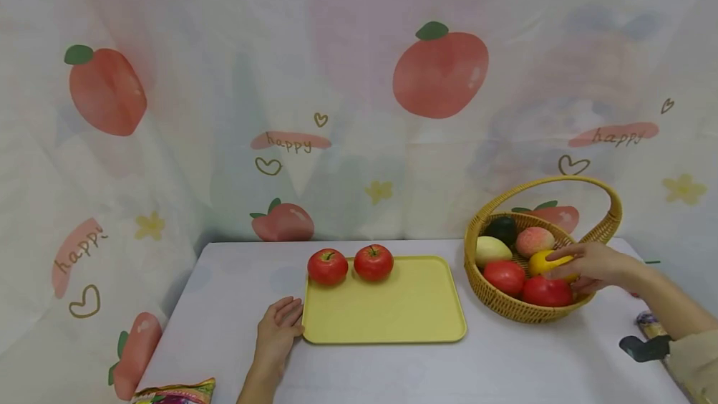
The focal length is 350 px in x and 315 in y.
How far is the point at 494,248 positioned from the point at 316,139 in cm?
43.1

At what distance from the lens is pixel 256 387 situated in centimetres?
48.3

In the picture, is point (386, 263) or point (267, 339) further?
point (386, 263)

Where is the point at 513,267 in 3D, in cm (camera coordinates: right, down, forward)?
(29.2, 13.8, 66.0)

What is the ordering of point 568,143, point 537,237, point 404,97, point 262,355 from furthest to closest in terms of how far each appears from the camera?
1. point 537,237
2. point 568,143
3. point 404,97
4. point 262,355

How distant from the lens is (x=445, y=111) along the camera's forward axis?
619 mm

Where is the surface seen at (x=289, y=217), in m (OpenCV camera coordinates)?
(-0.165, 0.040, 0.809)

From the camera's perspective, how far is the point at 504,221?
76.0 centimetres

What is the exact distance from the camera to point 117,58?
579mm

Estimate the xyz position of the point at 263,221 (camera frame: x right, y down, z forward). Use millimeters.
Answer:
(-228, 52, 817)

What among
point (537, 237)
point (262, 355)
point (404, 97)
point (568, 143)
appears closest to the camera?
point (262, 355)

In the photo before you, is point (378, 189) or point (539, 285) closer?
point (539, 285)

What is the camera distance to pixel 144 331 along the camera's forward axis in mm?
591

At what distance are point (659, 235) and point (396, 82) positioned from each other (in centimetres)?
71.1

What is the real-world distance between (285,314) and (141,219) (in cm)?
33.7

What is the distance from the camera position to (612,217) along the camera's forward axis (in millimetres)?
620

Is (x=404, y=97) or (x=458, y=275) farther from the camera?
(x=458, y=275)

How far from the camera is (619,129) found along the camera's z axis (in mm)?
637

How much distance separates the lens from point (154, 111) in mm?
643

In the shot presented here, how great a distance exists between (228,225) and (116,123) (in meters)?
0.339

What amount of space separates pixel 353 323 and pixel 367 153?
1.180 ft

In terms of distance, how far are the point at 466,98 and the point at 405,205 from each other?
0.266 metres

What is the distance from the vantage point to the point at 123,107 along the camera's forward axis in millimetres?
596
